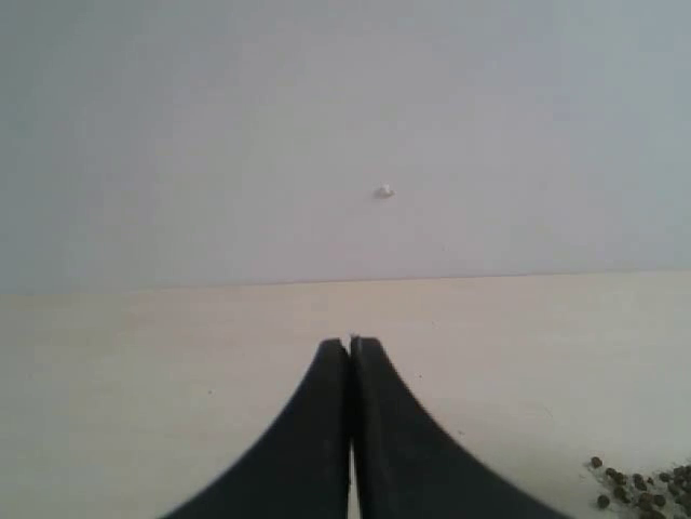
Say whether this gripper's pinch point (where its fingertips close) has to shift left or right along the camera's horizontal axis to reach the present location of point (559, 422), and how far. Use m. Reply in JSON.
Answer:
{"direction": "right", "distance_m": 0.183}

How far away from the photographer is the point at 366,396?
0.295 feet

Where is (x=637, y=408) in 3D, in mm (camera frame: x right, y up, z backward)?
(262, -154, -479)

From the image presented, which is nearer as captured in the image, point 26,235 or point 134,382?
point 134,382

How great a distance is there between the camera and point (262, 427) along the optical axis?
1.452 feet

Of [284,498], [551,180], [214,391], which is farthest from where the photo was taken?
[551,180]

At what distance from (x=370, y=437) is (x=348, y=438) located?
0.016 metres

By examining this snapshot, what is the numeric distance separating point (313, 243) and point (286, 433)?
60.5 centimetres

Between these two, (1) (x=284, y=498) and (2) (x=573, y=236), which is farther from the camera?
(2) (x=573, y=236)

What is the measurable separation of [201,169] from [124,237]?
12.7 cm

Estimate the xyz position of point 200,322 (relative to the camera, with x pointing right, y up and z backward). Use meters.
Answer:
(-0.162, -0.099, -0.604)

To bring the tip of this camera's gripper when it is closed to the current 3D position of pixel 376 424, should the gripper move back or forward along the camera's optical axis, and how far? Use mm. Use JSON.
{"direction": "back", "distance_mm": 39}

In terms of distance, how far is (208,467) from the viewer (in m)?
0.400

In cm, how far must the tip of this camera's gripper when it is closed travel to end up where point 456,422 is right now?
37.0

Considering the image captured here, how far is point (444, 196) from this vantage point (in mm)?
683

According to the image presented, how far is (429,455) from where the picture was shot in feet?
0.236

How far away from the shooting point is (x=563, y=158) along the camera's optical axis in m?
0.685

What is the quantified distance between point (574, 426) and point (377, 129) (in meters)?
0.375

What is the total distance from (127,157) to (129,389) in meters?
0.264

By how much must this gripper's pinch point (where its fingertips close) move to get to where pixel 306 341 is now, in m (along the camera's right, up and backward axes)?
(-0.042, -0.081, -0.449)

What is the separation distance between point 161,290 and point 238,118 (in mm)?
242

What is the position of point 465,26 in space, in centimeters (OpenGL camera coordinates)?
(13.8, 23.5, -60.3)

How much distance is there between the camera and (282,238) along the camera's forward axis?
0.675 metres

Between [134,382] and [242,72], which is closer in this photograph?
[134,382]

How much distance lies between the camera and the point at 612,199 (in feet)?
2.360

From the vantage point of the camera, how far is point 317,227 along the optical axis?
2.216 ft

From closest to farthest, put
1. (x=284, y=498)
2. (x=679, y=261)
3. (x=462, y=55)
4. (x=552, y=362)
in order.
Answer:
1. (x=284, y=498)
2. (x=552, y=362)
3. (x=462, y=55)
4. (x=679, y=261)
